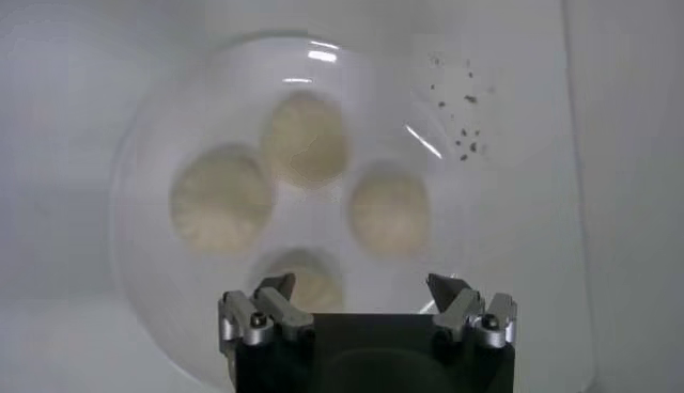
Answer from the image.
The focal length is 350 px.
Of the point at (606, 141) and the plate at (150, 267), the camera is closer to the plate at (150, 267).
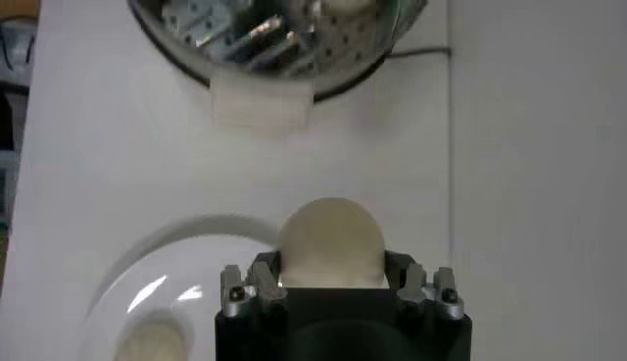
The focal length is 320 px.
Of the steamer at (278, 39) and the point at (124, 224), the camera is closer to the steamer at (278, 39).
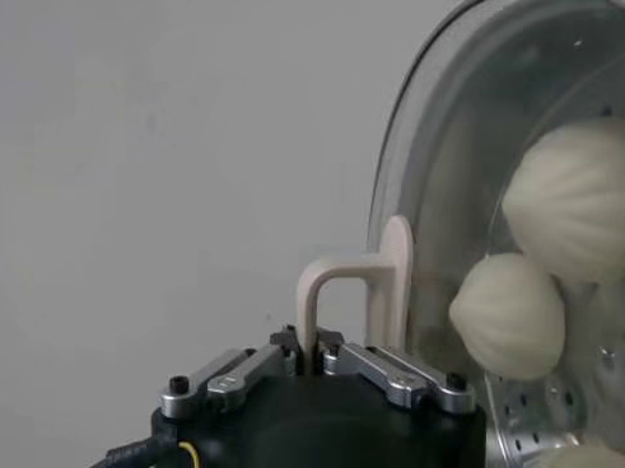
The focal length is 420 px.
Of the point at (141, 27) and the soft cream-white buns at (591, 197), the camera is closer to the soft cream-white buns at (591, 197).
